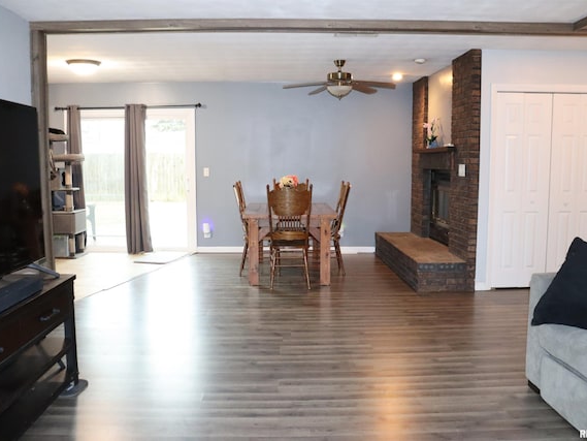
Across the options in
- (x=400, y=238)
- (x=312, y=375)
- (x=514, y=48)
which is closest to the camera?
(x=312, y=375)

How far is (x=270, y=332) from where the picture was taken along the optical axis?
3.72 metres

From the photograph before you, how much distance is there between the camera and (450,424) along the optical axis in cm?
238

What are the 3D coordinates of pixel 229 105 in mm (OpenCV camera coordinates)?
(-883, -1579, 6900)

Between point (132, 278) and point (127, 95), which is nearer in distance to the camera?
point (132, 278)

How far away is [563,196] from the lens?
16.4ft

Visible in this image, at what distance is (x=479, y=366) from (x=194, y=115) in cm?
512

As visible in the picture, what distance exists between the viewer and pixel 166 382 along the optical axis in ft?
9.26

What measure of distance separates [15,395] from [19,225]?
0.84 metres

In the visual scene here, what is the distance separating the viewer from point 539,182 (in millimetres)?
4968

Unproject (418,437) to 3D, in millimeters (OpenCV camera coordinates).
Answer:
(562, 976, 2273)

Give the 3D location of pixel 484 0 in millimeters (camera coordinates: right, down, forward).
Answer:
(1276, -1471, 3386)

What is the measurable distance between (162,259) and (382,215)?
3.11m

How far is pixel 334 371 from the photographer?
2.99m

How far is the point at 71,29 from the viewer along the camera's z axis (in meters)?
3.81

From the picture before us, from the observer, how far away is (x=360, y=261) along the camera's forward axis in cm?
648

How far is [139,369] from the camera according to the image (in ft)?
9.87

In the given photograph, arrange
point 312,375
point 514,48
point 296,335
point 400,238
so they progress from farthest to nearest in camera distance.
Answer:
point 400,238, point 514,48, point 296,335, point 312,375

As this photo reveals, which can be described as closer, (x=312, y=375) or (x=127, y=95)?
(x=312, y=375)

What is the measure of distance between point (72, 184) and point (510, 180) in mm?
5465

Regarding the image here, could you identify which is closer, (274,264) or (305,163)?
(274,264)

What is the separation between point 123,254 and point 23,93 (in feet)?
11.8

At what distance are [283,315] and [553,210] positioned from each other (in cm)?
293
